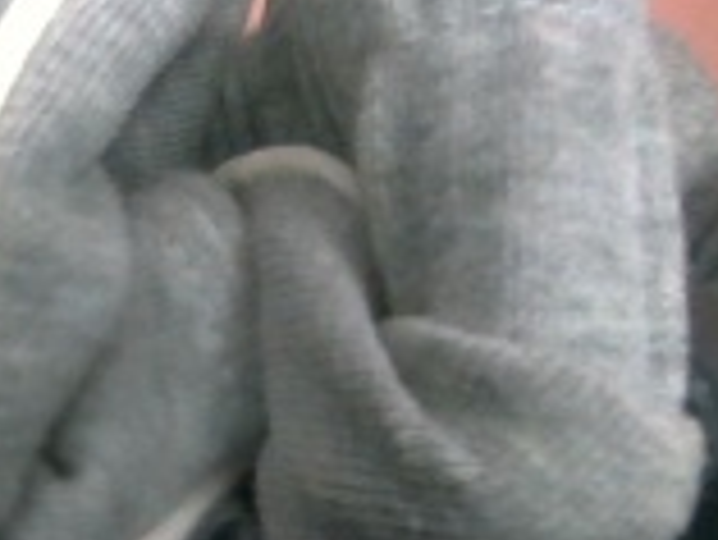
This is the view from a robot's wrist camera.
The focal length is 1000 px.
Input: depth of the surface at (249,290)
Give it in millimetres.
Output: 89 mm
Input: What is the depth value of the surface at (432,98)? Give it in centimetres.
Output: 8.6 cm
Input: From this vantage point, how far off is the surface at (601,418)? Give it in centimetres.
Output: 7.4 cm
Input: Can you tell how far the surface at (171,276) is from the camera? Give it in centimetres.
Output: 8.8 cm
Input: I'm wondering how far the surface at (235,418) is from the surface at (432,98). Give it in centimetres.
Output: 3.3 cm
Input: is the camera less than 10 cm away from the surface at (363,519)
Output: yes
